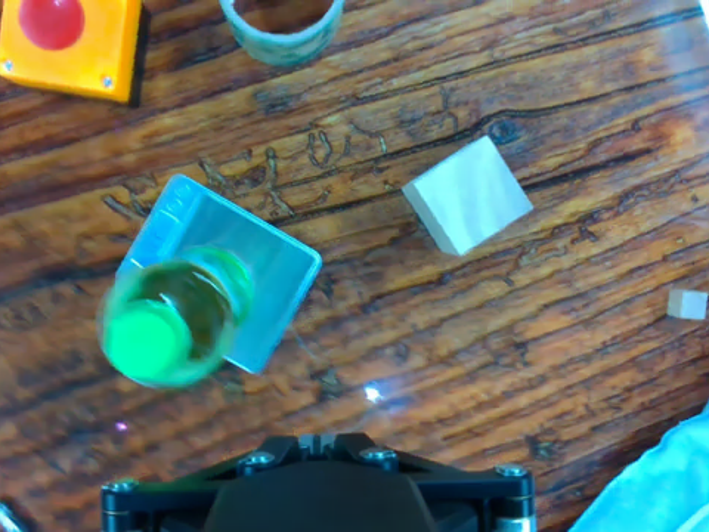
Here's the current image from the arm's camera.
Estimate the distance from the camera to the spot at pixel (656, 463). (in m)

about 0.525 metres

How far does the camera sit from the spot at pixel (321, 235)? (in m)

about 0.533 metres

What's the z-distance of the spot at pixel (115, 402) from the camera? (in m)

about 0.527 metres

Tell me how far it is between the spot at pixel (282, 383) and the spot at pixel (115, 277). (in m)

about 0.158 metres

